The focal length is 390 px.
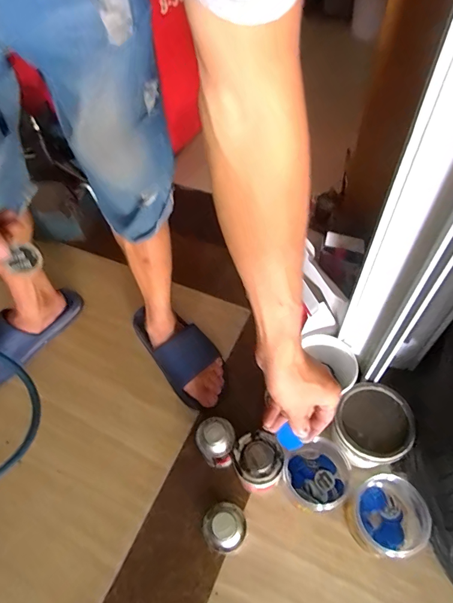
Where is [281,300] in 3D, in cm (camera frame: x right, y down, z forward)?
(5.3, -0.1, 36.9)

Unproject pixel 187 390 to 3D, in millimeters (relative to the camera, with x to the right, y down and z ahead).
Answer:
(-77, 177, 769)

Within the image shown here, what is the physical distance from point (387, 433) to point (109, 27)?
26.56 inches

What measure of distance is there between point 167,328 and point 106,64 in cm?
46.7

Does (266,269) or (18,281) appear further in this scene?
(18,281)

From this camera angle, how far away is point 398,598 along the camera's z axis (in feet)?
1.96

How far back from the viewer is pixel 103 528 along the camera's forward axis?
0.69 m

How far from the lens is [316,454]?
0.72 metres

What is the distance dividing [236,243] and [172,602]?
0.60 metres

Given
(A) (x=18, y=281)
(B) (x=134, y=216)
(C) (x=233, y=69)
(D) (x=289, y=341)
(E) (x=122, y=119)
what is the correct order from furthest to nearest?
(A) (x=18, y=281) → (B) (x=134, y=216) → (E) (x=122, y=119) → (D) (x=289, y=341) → (C) (x=233, y=69)

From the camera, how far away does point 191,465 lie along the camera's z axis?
73.2 cm

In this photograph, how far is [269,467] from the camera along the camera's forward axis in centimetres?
62.4

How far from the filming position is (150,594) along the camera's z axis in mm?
622

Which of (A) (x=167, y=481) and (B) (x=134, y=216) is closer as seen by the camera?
(B) (x=134, y=216)

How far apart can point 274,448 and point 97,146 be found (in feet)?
1.73

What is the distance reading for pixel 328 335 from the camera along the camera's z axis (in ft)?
2.37

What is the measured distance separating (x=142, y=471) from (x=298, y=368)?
1.568 ft

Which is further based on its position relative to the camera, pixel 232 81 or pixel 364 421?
pixel 364 421

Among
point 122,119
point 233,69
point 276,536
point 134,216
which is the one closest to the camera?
point 233,69

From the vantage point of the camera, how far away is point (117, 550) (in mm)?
666

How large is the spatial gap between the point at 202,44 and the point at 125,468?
0.72 meters

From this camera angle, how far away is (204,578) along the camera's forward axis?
0.63 m

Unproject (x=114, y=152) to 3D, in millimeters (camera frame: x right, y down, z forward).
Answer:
(-148, -198, 511)
